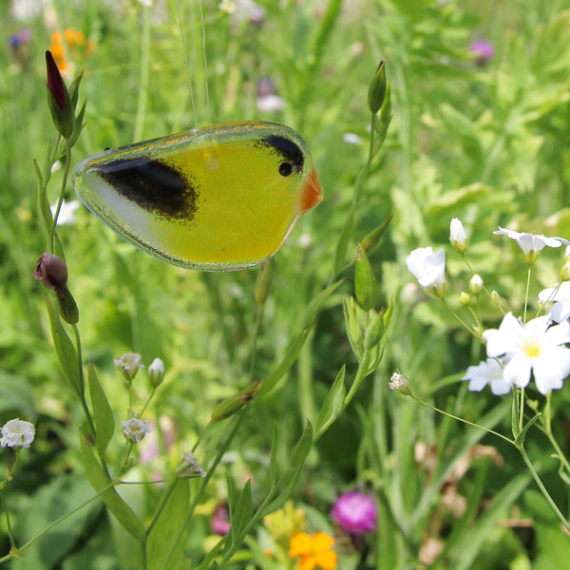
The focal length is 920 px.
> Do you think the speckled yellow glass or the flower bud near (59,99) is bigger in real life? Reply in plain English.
Comparing the real dimensions of the speckled yellow glass and the flower bud near (59,99), the bigger is the speckled yellow glass.
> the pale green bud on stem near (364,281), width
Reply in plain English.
The breadth of the pale green bud on stem near (364,281) is about 0.2 inches.
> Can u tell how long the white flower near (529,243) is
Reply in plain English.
End to end, the white flower near (529,243) spans about 0.7 inches.
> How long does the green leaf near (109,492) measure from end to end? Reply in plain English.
The estimate for the length of the green leaf near (109,492) is 1.3 inches.
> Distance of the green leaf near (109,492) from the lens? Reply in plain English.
The green leaf near (109,492) appears at a camera distance of 9.3 inches.
